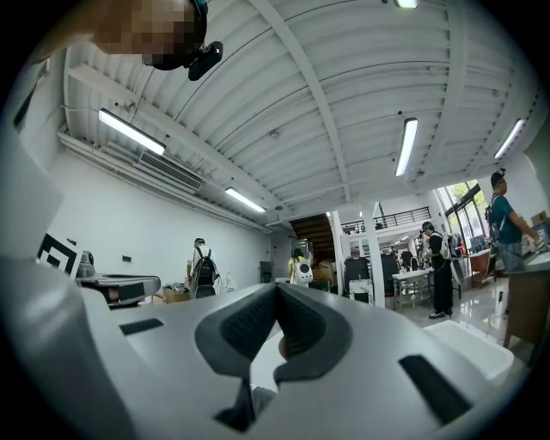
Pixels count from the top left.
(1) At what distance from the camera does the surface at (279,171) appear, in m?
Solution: 2.420m
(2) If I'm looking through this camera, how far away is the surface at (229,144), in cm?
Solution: 177.8cm
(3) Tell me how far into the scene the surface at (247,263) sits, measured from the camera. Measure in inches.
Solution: 164.0in
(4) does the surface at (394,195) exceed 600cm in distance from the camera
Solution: no
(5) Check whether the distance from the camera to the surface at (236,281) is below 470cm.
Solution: yes
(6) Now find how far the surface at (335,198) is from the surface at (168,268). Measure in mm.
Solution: 4379mm
